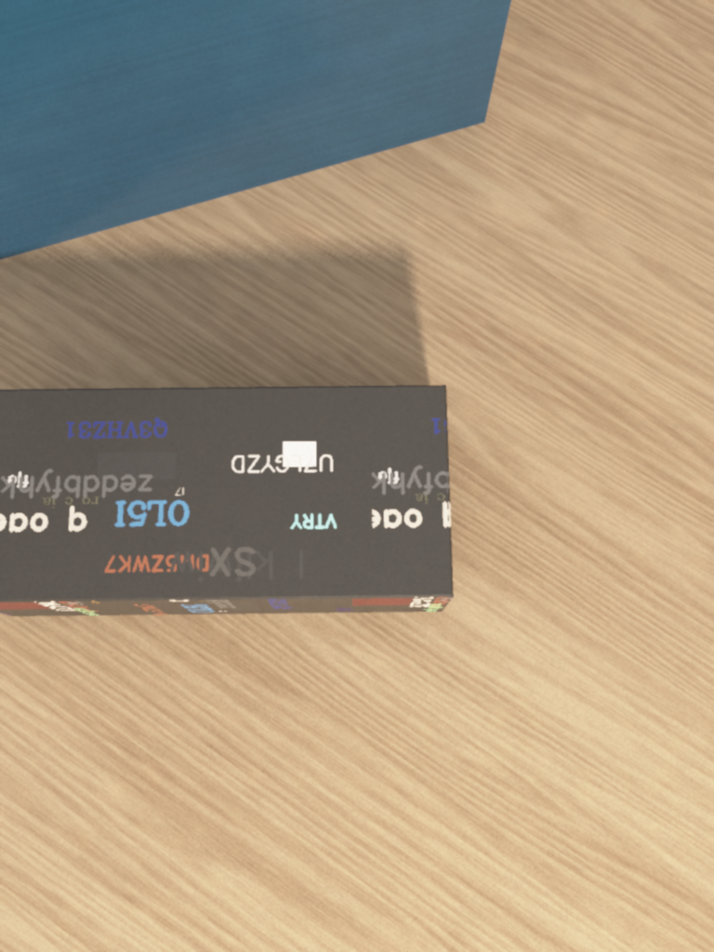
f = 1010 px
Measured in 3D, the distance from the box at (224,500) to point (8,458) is 79 mm.
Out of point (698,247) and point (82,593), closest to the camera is point (82,593).
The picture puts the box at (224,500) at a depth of 358 mm.
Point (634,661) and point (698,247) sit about 181 mm from each other.
